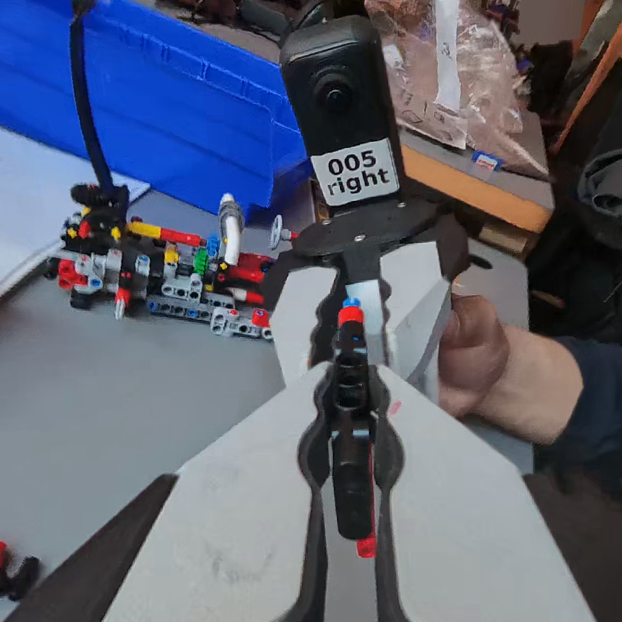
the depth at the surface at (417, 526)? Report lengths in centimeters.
8 centimetres
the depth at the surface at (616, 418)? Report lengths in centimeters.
35 centimetres
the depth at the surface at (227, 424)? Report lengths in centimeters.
30 centimetres
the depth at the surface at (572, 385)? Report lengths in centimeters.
35 centimetres
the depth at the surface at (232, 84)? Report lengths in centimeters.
68 centimetres
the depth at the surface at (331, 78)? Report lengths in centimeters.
27 centimetres
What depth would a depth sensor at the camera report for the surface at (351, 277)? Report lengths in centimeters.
27 centimetres
